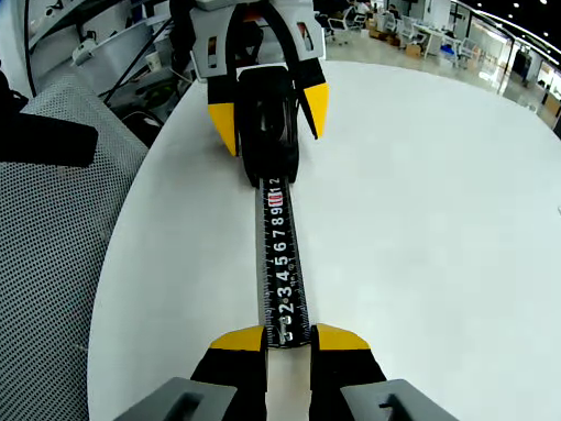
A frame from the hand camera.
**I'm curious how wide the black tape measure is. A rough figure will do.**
2 centimetres.

